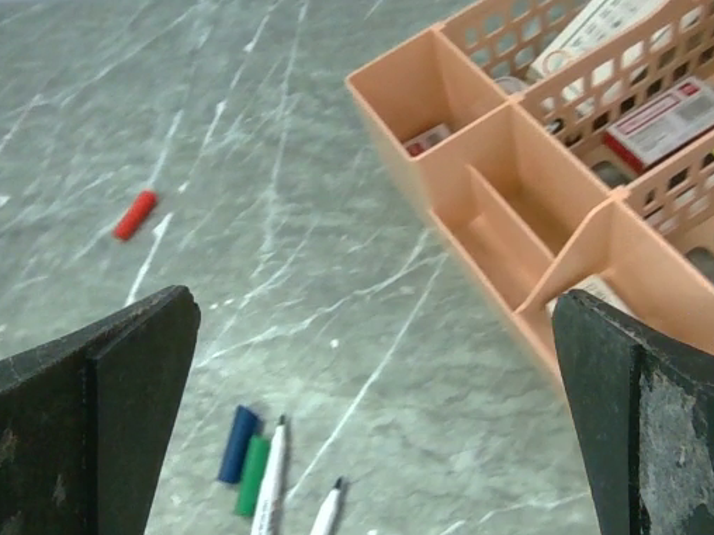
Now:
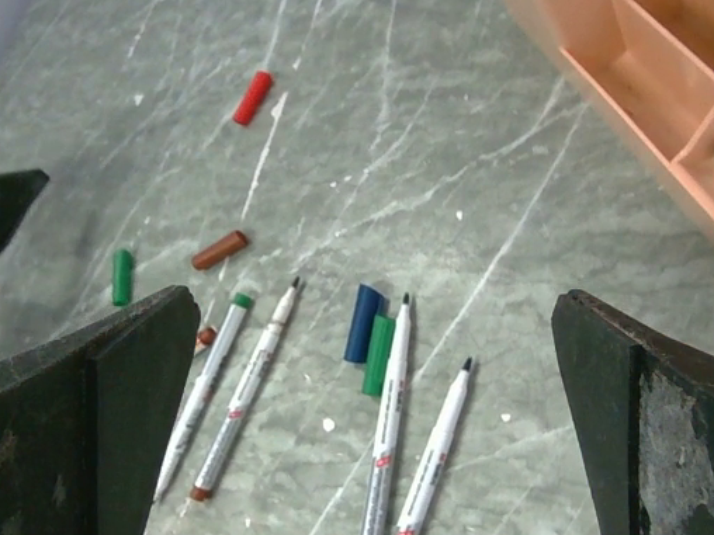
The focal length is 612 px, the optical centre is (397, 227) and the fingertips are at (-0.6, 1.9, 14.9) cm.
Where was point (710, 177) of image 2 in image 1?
[542, 325]
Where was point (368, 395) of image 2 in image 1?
[240, 516]
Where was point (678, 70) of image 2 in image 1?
[518, 239]
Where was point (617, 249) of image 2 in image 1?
[470, 380]
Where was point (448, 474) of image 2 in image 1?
out of view
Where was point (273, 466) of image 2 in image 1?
out of view
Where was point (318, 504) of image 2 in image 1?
out of view
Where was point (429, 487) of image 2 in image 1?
out of view
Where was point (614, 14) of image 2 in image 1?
[472, 188]
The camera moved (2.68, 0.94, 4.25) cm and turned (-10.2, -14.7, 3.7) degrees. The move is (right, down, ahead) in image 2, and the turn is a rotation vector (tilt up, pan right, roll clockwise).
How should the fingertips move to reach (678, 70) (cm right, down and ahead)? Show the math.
In image 1: (518, 239)
Lens distortion: small
With the camera's turn undone = (518, 239) rotated by (10.2, 14.7, -3.7) degrees = (694, 111)
Disparity in y = 111 - 70 = 41 px
Pixels from centre = 111 - 227 = -116 px
Depth = (focal length * move down - pixels from centre * move ahead) / disparity = (612 * 0.94 - (-116) * 4.25) / 41 = (575.28 - (-493)) / 41 = 1068.28 / 41 = 26.1 cm
Right of the camera = (x - centre x) * depth / focal length = (678 - 397) * 26.1 / 612 = 12.0 cm
Down from the camera = (y - centre y) * depth / focal length = (70 - 227) * 26.1 / 612 = -6.7 cm
Offset = (right, down, depth) - fingertips = (12.0, -6.7, 26.1) - (-0.6, 1.9, 14.9) = (12.6, -8.6, 11.2) cm
Between the fingers? no
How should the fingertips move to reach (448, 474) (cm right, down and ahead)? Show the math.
In image 1: out of view, so can't triangulate
Depth ~ 28.1 cm
Right of the camera = (x - centre x) * depth / focal length = (448 - 397) * 28.1 / 612 = 2.3 cm
Down from the camera = (y - centre y) * depth / focal length = (474 - 227) * 28.1 / 612 = 11.3 cm
Offset = (right, down, depth) - fingertips = (2.3, 11.3, 28.1) - (-0.6, 1.9, 14.9) = (2.9, 9.4, 13.2) cm
Between the fingers? no
